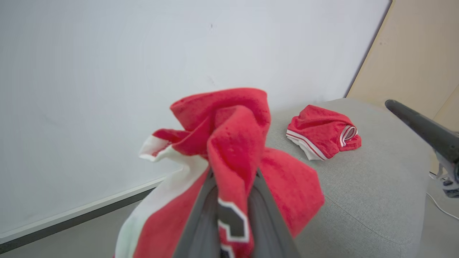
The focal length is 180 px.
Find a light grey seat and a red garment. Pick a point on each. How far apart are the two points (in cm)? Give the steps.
Light grey seat: pixel (365, 225), depth: about 33.9 cm
Red garment: pixel (321, 129), depth: about 44.2 cm
Gap across the image: about 20.1 cm
Depth gap = 44.2 - 33.9 = 10.3 cm
Total distance = sqrt(gap across the image^2 + depth gap^2) = sqrt(20.1^2 + 10.3^2) = 22.6 cm
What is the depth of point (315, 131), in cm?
44.9
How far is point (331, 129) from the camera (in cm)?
43.1
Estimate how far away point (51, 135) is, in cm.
38.1
